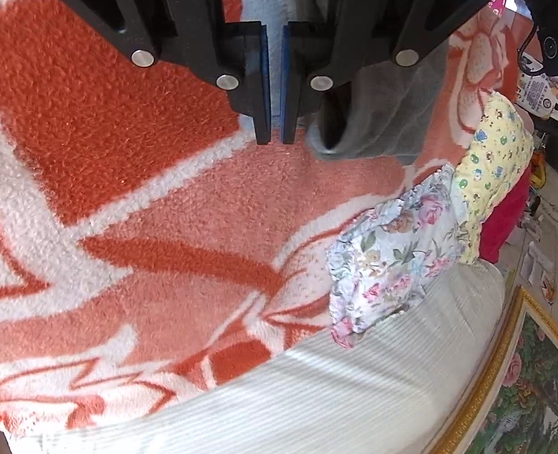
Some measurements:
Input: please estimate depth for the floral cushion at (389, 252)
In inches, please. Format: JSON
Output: {"estimate_in": 19.7}
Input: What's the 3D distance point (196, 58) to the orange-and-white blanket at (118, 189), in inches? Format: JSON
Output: {"estimate_in": 6.0}
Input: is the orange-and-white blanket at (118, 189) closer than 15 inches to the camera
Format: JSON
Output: {"estimate": true}
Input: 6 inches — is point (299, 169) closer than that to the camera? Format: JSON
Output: {"estimate": false}
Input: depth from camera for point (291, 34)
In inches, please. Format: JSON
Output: {"estimate_in": 2.6}
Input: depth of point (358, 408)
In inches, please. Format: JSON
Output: {"estimate_in": 17.5}
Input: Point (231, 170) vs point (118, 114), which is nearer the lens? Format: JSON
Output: {"estimate": "point (118, 114)"}
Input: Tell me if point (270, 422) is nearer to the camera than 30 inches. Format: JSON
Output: {"estimate": true}
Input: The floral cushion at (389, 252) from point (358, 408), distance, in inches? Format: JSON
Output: {"estimate_in": 12.6}
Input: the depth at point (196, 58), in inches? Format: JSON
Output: {"estimate_in": 2.6}
